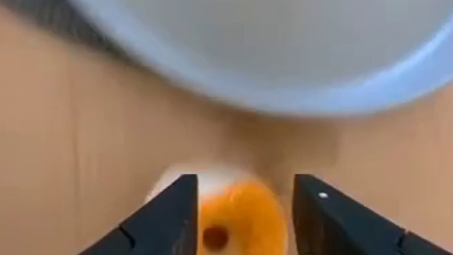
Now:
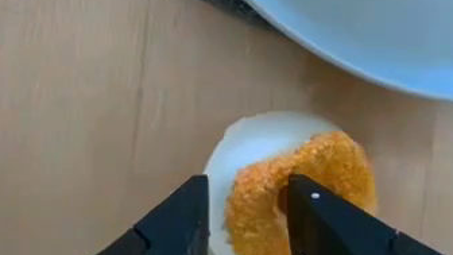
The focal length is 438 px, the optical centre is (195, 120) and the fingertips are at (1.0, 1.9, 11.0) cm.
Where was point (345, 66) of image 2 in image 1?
[250, 105]
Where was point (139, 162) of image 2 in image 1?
[84, 201]
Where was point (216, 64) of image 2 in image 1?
[139, 114]
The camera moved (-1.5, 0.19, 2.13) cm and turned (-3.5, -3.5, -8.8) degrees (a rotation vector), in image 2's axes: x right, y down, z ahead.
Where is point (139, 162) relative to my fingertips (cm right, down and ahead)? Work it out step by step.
Same point in image 1: (84, 201)
Lens distortion: small
With the camera's turn undone = (84, 201) rotated by (3.5, 3.5, 8.8) degrees = (104, 157)
Disparity in x = 104 - 139 = -35 px
Pixels from centre = 104 - 195 = -91 px
Depth = (focal length · move right - pixels from centre · move ahead) / disparity = (438 · (-1.5) - (-91) · 2.13) / (-35) = (-657 - (-193.83)) / (-35) = -463.17 / (-35) = 13.2 cm
Right of the camera = (x - centre x) · depth / focal length = (139 - 195) · 13.2 / 438 = -1.7 cm
Down from the camera = (y - centre y) · depth / focal length = (162 - 120) · 13.2 / 438 = 1.3 cm
From the fingertips = (right, down, depth) - fingertips = (-1.7, 1.3, 13.2) - (1.0, 1.9, 11.0) = (-2.7, -0.6, 2.2) cm
If I closed now, would that point be between the fingertips? no
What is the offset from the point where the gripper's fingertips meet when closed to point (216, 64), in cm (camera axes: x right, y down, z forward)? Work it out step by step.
Same point in image 1: (139, 114)
Lens distortion: small
With the camera's turn undone = (139, 114) rotated by (3.5, 3.5, 8.8) degrees = (169, 81)
Disparity in x = 169 - 216 = -47 px
Pixels from centre = 169 - 195 = -26 px
Depth = (focal length · move right - pixels from centre · move ahead) / disparity = (438 · (-1.5) - (-26) · 2.13) / (-47) = (-657 - (-55.38)) / (-47) = -601.62 / (-47) = 12.8 cm
Right of the camera = (x - centre x) · depth / focal length = (216 - 195) · 12.8 / 438 = 0.6 cm
Down from the camera = (y - centre y) · depth / focal length = (64 - 120) · 12.8 / 438 = -1.6 cm
From the fingertips = (right, down, depth) - fingertips = (0.6, -1.6, 12.8) - (1.0, 1.9, 11.0) = (-0.4, -3.5, 1.8) cm
If I closed now, would that point be between the fingertips? no
